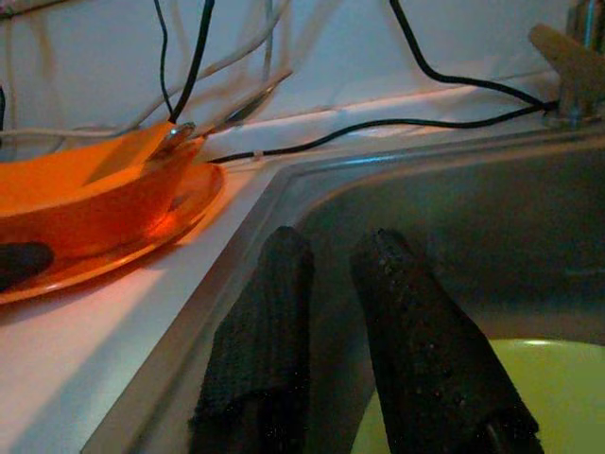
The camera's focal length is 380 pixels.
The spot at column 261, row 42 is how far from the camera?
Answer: 34.2 centimeters.
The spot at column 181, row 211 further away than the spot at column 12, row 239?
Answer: Yep.
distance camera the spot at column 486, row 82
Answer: 32.6 centimeters.
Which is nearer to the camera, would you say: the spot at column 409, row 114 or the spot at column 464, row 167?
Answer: The spot at column 464, row 167.
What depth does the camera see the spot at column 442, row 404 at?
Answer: 5.6 centimeters.
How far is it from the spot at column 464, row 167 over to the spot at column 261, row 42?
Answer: 21.0 centimeters.
